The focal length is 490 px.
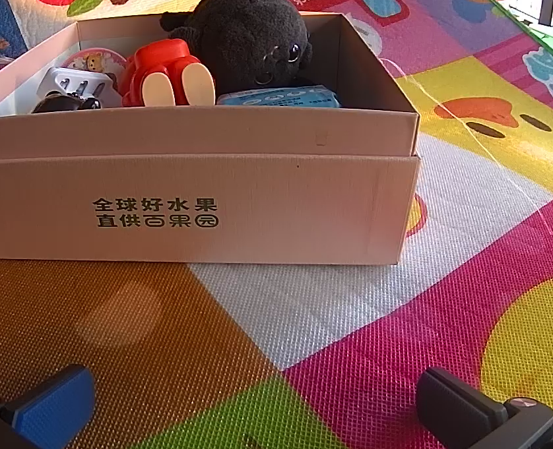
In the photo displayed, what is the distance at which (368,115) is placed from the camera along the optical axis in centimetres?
16.8

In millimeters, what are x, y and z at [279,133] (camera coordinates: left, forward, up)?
(-1, 170, 32)

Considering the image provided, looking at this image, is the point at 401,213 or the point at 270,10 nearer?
the point at 401,213

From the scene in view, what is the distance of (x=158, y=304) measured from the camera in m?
0.183

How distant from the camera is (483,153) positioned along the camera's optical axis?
0.296 metres

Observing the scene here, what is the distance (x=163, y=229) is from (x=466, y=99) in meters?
0.315

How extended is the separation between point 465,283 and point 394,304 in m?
0.036

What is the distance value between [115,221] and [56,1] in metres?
0.382

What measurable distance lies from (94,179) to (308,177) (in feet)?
0.265

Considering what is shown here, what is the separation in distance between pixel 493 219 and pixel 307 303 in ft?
0.375

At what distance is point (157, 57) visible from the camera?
0.767ft

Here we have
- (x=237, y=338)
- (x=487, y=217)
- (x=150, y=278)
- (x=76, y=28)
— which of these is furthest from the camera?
(x=76, y=28)

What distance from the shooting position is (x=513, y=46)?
0.480 metres

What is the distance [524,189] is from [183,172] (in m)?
0.194

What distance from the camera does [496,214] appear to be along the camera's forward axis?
9.33 inches

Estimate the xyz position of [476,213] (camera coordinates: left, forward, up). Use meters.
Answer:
(-0.103, 0.239, 0.007)

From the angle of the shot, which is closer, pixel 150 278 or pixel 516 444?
pixel 516 444

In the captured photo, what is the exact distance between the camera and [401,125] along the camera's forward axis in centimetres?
17.0

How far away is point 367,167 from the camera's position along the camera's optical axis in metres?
0.176

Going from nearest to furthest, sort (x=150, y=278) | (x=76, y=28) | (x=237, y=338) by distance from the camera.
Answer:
(x=237, y=338) < (x=150, y=278) < (x=76, y=28)

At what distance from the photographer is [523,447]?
0.070m

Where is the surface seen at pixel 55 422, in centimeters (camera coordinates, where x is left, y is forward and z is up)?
(5.0, 9.6, -4.4)

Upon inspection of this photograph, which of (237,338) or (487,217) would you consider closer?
(237,338)
